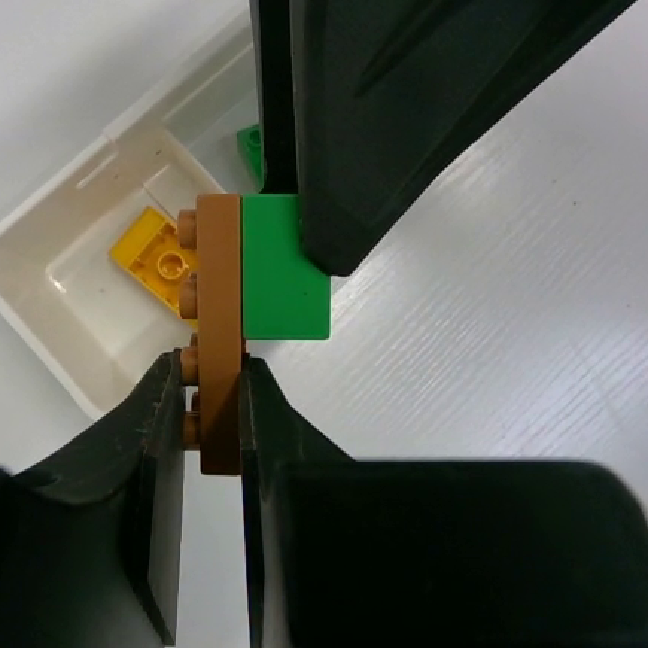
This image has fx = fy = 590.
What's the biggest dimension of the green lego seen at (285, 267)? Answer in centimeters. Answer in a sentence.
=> Taking its longest dimension, the green lego seen at (285, 267) measures about 3.1 centimeters.
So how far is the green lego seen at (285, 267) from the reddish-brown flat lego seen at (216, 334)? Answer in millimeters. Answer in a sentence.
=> Taking depth into account, the green lego seen at (285, 267) and the reddish-brown flat lego seen at (216, 334) are 20 millimeters apart.
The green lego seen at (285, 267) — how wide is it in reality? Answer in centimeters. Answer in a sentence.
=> The width of the green lego seen at (285, 267) is 1.5 centimeters.
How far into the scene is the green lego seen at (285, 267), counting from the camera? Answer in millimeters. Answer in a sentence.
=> Measured from the camera, the green lego seen at (285, 267) is 122 millimeters away.
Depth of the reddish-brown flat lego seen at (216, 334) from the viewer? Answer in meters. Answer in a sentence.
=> Seen from the camera, the reddish-brown flat lego seen at (216, 334) lies at a depth of 0.125 meters.
